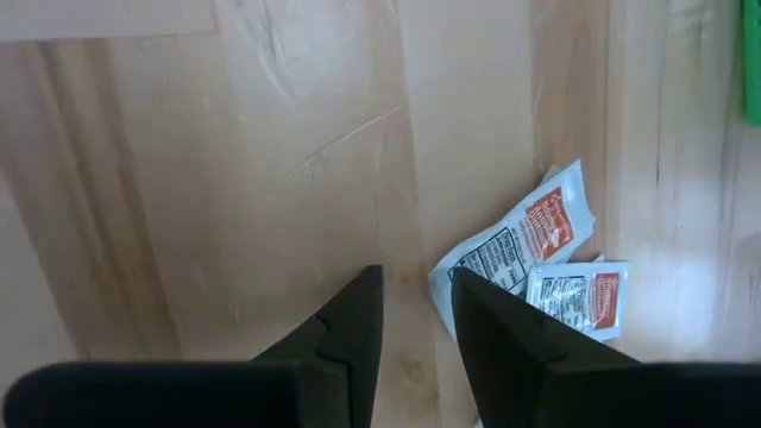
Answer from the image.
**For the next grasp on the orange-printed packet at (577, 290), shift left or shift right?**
right

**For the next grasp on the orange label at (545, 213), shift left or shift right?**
right

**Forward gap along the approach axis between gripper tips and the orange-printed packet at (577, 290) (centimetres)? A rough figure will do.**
3 cm

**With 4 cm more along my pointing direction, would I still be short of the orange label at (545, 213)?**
no

